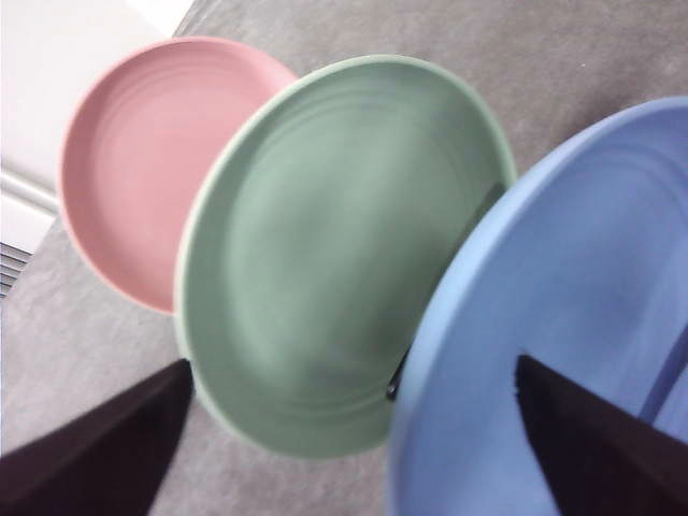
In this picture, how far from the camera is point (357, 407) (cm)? I'd estimate 26.0 centimeters.
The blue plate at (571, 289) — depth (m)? Estimated at 0.169 meters.
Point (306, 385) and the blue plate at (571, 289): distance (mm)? Around 132 millimeters.
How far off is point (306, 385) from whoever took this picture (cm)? Roughly 23.9 centimeters.
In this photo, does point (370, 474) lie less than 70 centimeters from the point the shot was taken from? Yes.
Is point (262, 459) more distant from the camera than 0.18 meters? Yes.
